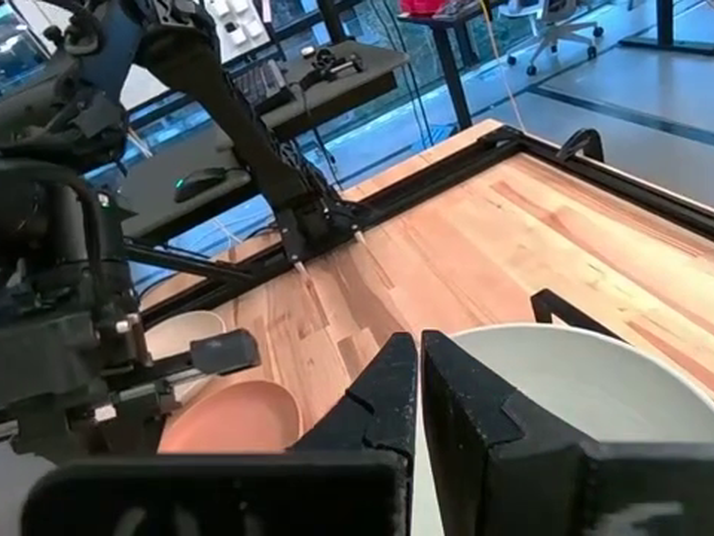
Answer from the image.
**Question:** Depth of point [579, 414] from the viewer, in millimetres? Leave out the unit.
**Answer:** 217

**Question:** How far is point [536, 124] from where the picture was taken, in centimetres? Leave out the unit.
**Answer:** 281

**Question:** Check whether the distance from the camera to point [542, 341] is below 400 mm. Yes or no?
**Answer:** Yes

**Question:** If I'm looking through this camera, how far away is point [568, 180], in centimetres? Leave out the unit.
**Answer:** 69

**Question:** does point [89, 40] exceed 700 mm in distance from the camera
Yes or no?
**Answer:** No

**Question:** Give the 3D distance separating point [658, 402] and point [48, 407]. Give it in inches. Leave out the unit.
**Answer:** 11

